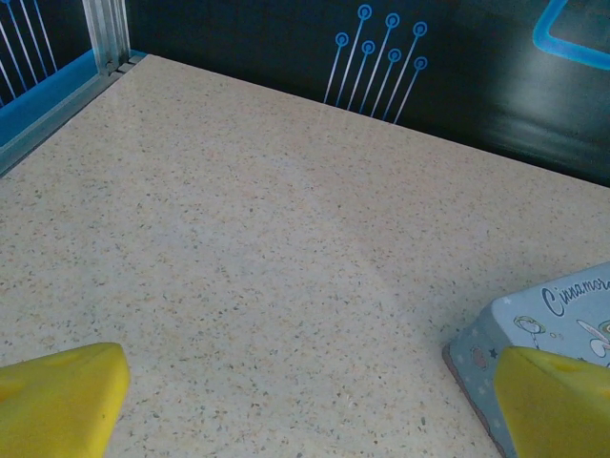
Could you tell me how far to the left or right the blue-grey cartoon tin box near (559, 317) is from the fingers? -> 176 mm right
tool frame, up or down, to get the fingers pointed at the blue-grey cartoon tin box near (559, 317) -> down
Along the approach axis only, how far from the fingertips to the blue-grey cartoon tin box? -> 138 mm
